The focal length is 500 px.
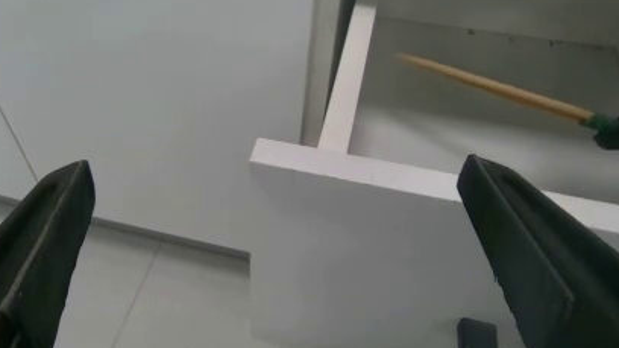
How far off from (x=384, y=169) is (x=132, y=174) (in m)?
0.407

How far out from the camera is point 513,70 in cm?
56.7

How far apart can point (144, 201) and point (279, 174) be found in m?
0.408

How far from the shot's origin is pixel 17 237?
8.8 centimetres

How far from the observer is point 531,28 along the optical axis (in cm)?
59.7

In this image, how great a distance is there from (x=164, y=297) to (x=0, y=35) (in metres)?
0.378

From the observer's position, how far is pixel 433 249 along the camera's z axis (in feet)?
0.833

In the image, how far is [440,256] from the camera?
0.256 m

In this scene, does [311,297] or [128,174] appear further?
[128,174]

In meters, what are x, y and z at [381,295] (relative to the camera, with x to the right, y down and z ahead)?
(0.040, 0.071, 0.291)

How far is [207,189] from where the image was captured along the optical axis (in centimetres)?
55.5

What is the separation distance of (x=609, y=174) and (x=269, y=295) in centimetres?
34.6

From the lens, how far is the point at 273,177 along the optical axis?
238mm

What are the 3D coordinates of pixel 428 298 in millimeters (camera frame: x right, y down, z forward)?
(65, 70, 284)

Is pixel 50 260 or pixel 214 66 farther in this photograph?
pixel 214 66

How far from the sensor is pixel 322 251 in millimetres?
271

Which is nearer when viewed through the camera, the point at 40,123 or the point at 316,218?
the point at 316,218

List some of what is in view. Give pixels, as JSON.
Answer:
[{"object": "chopstick", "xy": [493, 85]}]
